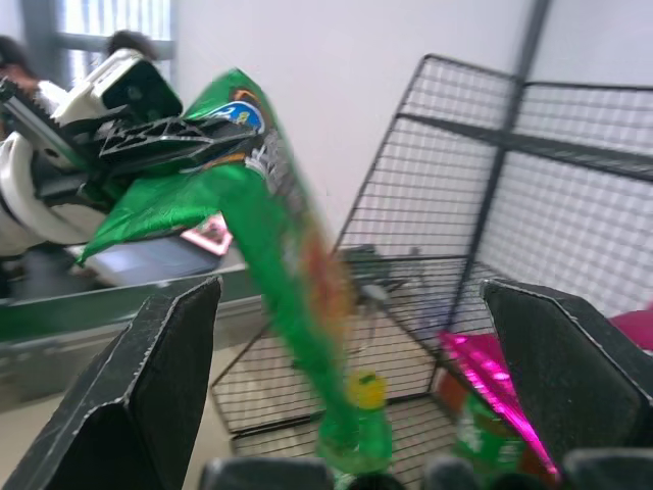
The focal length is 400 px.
Input: Give me the difference in range between point (32, 167) and point (191, 440), the first being farther. (in mm) Digits only.
Output: 125
Input: Camera-to-point (579, 431) range? (in mm) Digits only.
Output: 68
Input: From this vantage point, how far off is point (133, 376)? (in mm) Digits only.
Output: 61
Input: What distance separates point (539, 316) from the camera? (in mm) Digits only.
Output: 80
Input: How far away does point (537, 385) sit from the point where this was shot? (in mm) Digits only.
Output: 80
